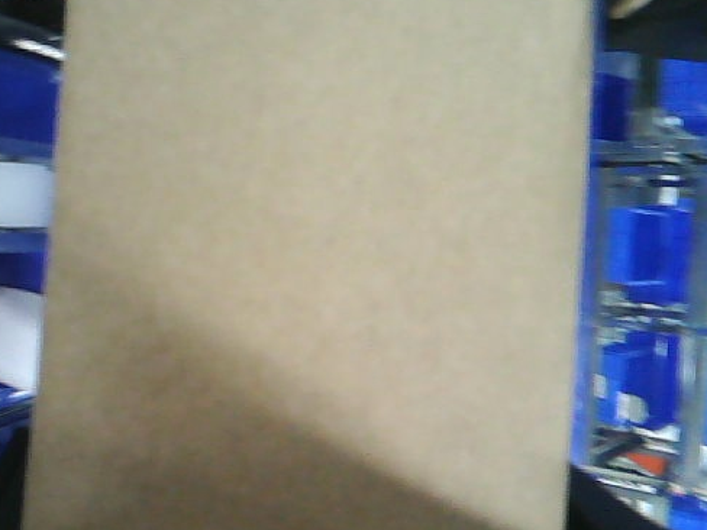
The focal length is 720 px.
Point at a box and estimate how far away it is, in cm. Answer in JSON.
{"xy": [315, 304], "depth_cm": 7.5}
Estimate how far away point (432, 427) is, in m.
0.076
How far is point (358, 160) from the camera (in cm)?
7.5
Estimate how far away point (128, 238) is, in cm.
7.8
